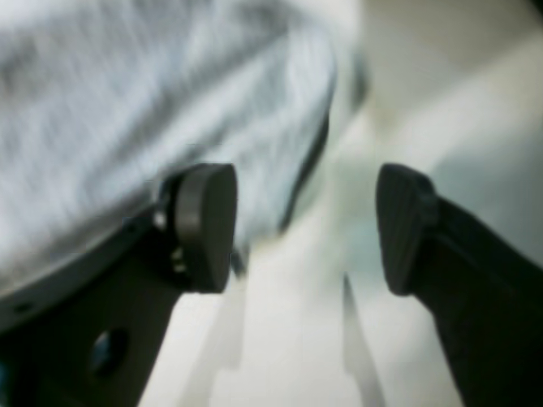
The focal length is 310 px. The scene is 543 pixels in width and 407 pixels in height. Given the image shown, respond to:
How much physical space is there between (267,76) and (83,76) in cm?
11.4

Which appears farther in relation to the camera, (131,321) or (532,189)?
(532,189)

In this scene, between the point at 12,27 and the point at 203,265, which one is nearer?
the point at 203,265

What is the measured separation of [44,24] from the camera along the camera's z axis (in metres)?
0.212

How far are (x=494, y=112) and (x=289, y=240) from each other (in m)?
0.160

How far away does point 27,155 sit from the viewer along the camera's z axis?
0.197 metres

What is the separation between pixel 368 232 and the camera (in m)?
0.185

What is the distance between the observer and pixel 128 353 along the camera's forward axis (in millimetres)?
73

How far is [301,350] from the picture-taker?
175 mm

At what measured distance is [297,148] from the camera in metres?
0.194

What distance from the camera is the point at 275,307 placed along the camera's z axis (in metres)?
0.179

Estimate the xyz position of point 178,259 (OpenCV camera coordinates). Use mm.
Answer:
(-25, 15, 88)

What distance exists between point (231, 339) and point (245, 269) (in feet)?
0.128

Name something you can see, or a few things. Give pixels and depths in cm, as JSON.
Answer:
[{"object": "t-shirt", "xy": [111, 112], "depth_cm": 20.1}]

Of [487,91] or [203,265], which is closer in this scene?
[203,265]

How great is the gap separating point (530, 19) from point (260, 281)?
9.97 inches

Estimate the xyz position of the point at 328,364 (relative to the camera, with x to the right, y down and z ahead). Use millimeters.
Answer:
(33, 91, 173)

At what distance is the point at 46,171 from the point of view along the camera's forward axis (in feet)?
0.640
